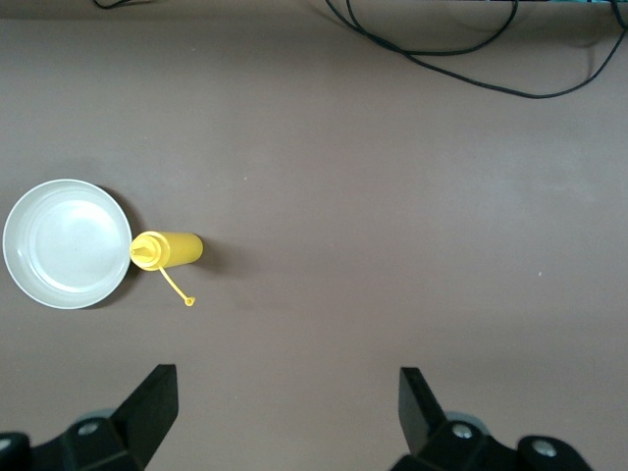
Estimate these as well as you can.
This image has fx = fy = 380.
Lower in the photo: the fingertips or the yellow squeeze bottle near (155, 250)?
The fingertips are lower in the photo.
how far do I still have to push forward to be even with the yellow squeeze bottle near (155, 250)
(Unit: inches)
That'd be 11 in.
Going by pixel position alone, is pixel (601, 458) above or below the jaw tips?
Pixel (601, 458) appears below the jaw tips in the image.
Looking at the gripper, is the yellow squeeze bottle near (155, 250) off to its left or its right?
Left, I think.
